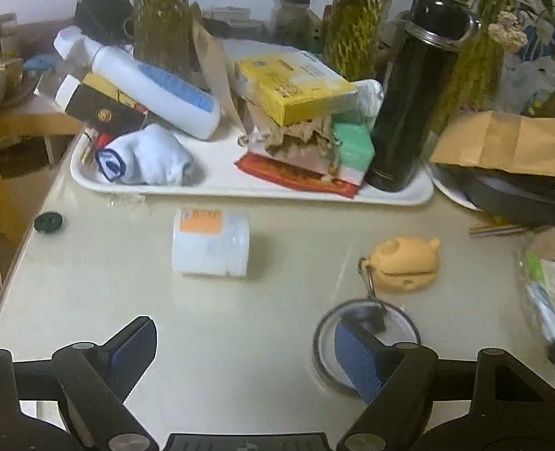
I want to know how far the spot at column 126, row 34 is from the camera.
0.655m
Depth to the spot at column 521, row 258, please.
0.406m
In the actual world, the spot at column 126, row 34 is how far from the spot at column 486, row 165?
0.644m
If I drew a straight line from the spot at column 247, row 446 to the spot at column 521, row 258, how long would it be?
0.453m
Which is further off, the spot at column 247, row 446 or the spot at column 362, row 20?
the spot at column 362, row 20
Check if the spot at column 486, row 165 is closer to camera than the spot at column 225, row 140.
yes
